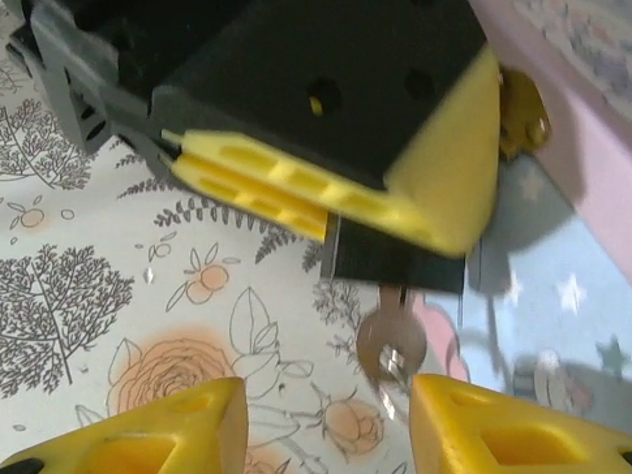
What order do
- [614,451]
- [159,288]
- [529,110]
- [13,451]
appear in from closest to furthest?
[614,451]
[529,110]
[13,451]
[159,288]

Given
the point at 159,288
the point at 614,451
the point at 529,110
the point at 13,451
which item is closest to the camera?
the point at 614,451

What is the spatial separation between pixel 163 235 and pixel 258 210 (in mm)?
102

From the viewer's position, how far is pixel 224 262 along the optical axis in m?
0.197

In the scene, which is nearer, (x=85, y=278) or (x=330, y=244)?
(x=330, y=244)

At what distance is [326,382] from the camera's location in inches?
6.72

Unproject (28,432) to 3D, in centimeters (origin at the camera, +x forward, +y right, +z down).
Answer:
(15.9, -8.8, 6.0)

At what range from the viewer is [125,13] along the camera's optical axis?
0.073 meters

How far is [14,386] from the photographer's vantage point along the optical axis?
167mm

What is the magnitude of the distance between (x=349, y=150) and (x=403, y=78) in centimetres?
1.6

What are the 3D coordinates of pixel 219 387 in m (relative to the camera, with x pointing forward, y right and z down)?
(0.087, -0.016, 0.025)

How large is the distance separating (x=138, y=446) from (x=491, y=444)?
5.1cm

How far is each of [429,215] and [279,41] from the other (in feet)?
0.126

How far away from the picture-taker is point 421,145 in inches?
3.20

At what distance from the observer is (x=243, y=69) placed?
7.2cm

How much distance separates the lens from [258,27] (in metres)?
0.073

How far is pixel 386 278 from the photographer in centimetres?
10.6

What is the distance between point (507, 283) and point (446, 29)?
0.061 metres

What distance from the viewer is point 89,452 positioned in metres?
0.068

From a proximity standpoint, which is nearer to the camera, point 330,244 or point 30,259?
point 330,244

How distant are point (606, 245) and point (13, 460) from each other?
0.331 feet

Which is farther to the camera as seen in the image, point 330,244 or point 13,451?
point 13,451

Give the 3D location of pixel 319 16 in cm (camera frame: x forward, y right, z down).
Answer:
(7.7, 0.1, -3.4)
